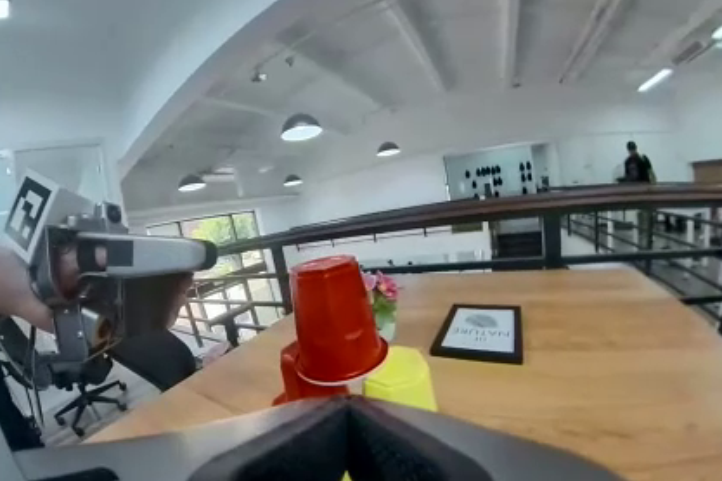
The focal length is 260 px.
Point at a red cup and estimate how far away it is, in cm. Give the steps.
Pixel: (341, 346)
Opposite edges: (335, 256), (343, 380)
Size in pixels = √((343 − 335)² + (380 − 256)²) = 124 px
Physical size ≈ 8.5 cm
Distance from the camera = focal length × physical size / size in pixels = 260 × 8.5 / 124 = 17.8 cm
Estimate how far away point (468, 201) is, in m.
0.872
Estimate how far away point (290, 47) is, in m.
2.587
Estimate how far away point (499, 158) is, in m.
5.211
